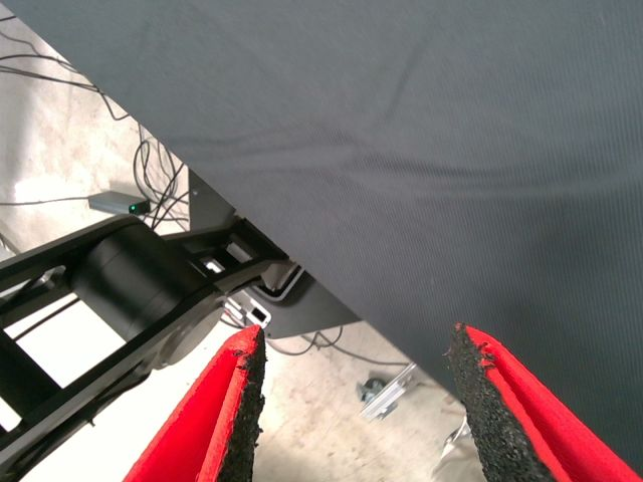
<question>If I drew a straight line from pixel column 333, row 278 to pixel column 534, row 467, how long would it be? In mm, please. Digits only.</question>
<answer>132</answer>
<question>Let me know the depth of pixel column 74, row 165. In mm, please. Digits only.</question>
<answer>1479</answer>
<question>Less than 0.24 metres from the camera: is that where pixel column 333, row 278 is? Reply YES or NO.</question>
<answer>YES</answer>
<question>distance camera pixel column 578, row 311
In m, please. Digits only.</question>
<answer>0.147</answer>
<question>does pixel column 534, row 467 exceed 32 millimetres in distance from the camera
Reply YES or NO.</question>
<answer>YES</answer>
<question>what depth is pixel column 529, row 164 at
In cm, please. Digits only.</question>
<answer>13.9</answer>
